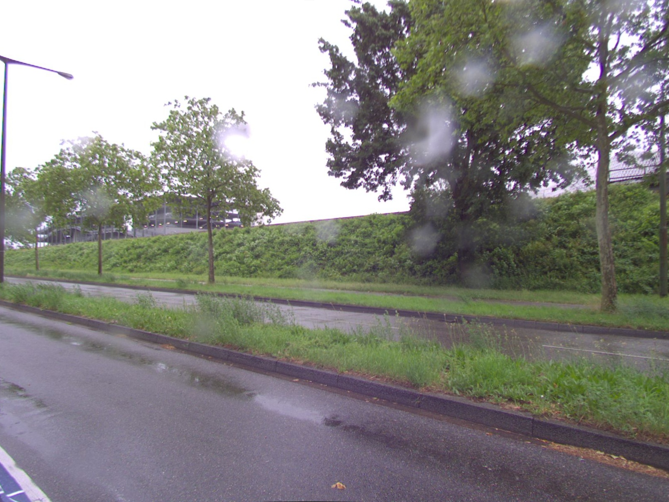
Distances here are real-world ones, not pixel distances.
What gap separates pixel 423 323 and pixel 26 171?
156 ft

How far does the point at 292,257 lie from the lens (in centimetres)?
3631

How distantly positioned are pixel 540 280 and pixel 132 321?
20.9m

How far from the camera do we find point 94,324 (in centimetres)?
867

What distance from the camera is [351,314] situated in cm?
1432

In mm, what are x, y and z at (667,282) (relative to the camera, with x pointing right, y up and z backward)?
(13573, -1243, -17812)

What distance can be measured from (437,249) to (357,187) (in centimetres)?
605

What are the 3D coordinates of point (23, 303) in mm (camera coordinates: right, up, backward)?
(-9578, -1556, -12346)

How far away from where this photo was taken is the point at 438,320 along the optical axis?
12533mm

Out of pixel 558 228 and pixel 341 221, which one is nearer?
pixel 558 228

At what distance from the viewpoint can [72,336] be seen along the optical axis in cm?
958

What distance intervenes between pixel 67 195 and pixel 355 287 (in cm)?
2184

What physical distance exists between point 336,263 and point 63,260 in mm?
65412

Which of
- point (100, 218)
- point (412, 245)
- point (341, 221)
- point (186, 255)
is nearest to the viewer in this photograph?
point (412, 245)

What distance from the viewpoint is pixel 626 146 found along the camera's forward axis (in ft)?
46.6

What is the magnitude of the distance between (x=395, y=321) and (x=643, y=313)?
6.04 m

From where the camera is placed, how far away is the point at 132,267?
50845 millimetres

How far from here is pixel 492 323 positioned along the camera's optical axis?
37.9 feet

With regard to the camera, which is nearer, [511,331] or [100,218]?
[511,331]

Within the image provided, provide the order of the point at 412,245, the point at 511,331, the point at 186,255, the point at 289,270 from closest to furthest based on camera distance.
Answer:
the point at 511,331
the point at 412,245
the point at 289,270
the point at 186,255

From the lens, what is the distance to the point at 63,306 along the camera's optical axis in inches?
405

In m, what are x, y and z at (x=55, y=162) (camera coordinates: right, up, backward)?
(-19.61, 6.02, -28.33)

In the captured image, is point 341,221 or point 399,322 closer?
point 399,322
